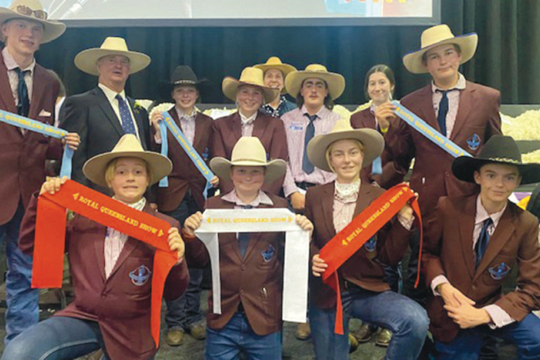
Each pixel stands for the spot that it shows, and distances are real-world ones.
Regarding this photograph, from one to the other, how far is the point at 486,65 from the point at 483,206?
329 cm

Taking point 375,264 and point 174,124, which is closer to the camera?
point 375,264

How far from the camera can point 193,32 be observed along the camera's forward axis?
5.45 m

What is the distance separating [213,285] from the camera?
7.98 feet

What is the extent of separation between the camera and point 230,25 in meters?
5.02

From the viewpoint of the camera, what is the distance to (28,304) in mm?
2762

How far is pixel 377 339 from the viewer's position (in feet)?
10.4

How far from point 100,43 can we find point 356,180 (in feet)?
12.9

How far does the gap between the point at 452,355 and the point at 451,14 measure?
3.77 metres

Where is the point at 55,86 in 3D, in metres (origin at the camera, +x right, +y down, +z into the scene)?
(-1.21, -0.53, 2.96)

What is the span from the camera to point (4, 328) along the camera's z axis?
342 centimetres

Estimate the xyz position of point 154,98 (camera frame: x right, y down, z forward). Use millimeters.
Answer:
(-1209, -851, 5480)

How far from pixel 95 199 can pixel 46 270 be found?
39cm

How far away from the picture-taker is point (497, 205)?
2.48 m

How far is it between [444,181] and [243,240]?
117 cm

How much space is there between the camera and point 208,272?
3703 millimetres

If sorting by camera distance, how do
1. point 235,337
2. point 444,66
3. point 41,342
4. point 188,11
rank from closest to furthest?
point 41,342
point 235,337
point 444,66
point 188,11

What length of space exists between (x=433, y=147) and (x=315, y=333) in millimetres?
1195

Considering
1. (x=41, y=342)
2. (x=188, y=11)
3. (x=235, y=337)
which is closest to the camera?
(x=41, y=342)

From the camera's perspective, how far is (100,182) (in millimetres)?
2510

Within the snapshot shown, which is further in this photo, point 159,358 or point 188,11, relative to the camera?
point 188,11

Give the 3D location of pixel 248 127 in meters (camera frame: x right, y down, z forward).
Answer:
(-0.14, -0.33, 3.31)

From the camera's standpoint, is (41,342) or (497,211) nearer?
(41,342)
